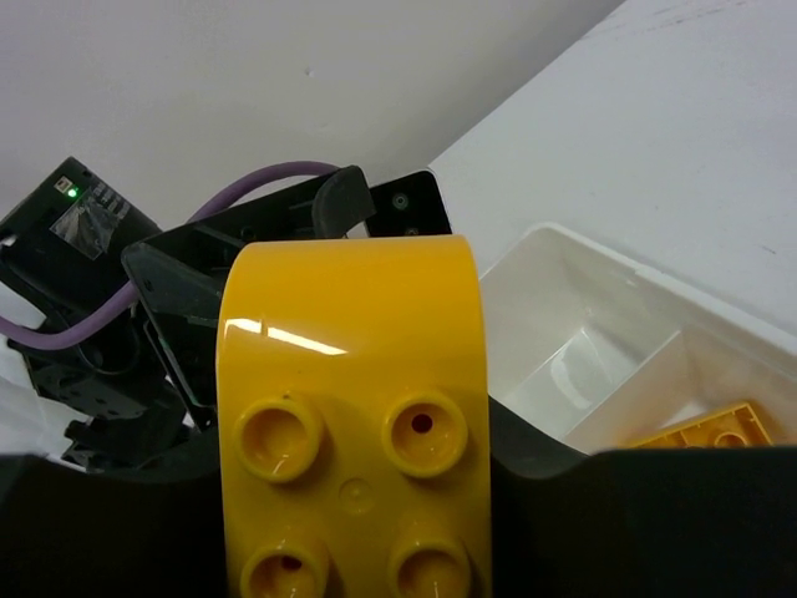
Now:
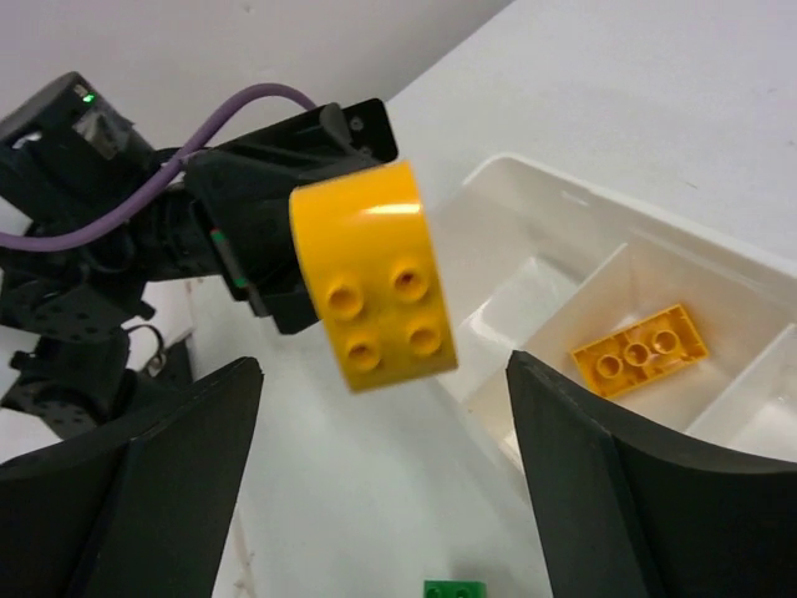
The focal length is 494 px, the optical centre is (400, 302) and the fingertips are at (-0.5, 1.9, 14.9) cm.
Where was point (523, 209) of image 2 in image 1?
[572, 278]
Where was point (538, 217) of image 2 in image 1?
[588, 287]
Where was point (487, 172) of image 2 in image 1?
[530, 241]
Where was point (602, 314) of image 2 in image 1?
[660, 399]
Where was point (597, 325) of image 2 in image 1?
[651, 416]
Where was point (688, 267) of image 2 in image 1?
[753, 362]
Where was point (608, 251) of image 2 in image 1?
[663, 332]
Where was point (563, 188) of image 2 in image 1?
[609, 266]
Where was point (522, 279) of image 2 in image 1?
[576, 351]
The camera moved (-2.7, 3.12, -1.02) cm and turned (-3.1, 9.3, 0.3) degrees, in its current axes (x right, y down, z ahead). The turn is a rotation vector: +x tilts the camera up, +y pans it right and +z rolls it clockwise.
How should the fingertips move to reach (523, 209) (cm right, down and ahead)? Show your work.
In image 1: (572, 278)
Lens distortion: small
Without the rotation = (572, 278) rotated by (3.1, -9.3, -0.3) degrees = (486, 252)
Shift in y = 252 − 209 = 43 px
Pixels from centre = 252 − 302 = -50 px
Depth = (focal length × move down − pixels from centre × move ahead) / shift = (494 × 3.12 − (-50) × (-1.02)) / 43 = (1541.28 − 51) / 43 = 1490.28 / 43 = 34.7 cm
Right of the camera = (x − centre x) × depth / focal length = (523 − 400) × 34.7 / 494 = 8.6 cm
Down from the camera = (y − centre y) × depth / focal length = (209 − 302) × 34.7 / 494 = -6.5 cm
Offset = (right, down, depth) − fingertips = (8.6, -6.5, 34.7) − (-0.5, 1.9, 14.9) = (9.1, -8.4, 19.8) cm
Between the fingers? no
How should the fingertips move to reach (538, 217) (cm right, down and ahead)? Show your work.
In image 1: (588, 287)
Lens distortion: small
Without the rotation = (588, 287) rotated by (3.1, -9.3, -0.3) degrees = (501, 261)
Shift in y = 261 − 217 = 44 px
Pixels from centre = 261 − 302 = -41 px
Depth = (focal length × move down − pixels from centre × move ahead) / shift = (494 × 3.12 − (-41) × (-1.02)) / 44 = (1541.28 − 41.82) / 44 = 1499.46 / 44 = 34.1 cm
Right of the camera = (x − centre x) × depth / focal length = (538 − 400) × 34.1 / 494 = 9.5 cm
Down from the camera = (y − centre y) × depth / focal length = (217 − 302) × 34.1 / 494 = -5.9 cm
Offset = (right, down, depth) − fingertips = (9.5, -5.9, 34.1) − (-0.5, 1.9, 14.9) = (10.0, -7.8, 19.2) cm
Between the fingers? no
